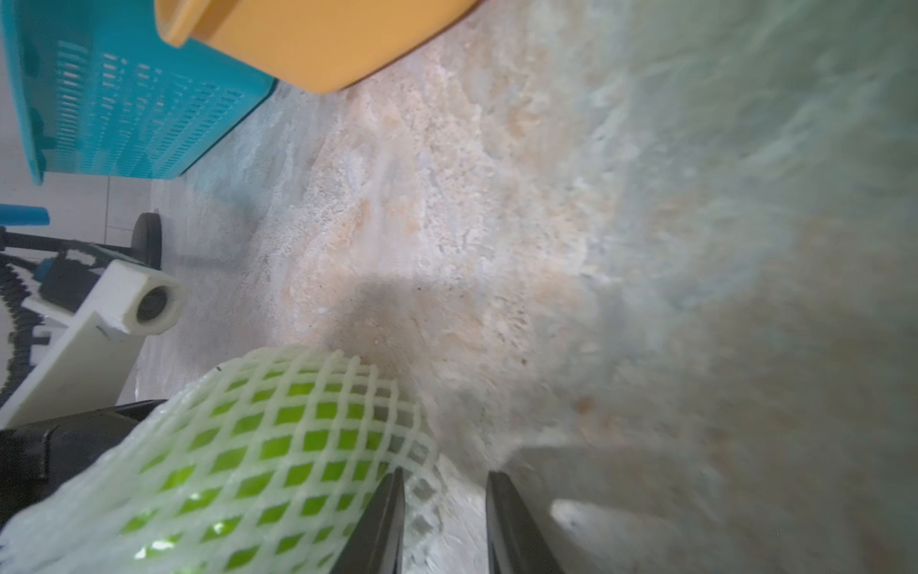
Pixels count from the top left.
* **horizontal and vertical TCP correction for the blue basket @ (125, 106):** 20 cm left, then 10 cm up
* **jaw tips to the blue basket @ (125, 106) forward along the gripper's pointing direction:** 16 cm
